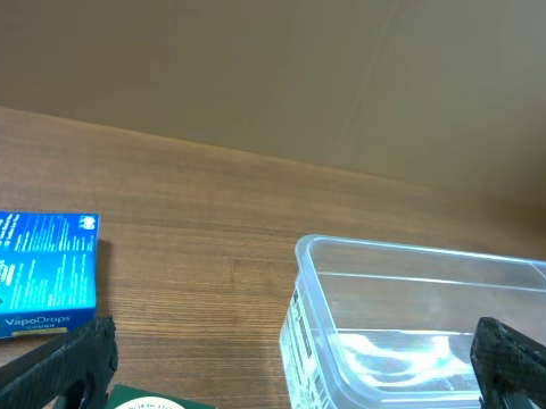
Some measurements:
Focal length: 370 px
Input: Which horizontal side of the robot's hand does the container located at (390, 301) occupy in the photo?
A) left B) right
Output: B
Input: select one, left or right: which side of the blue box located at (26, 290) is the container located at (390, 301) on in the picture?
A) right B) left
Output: A
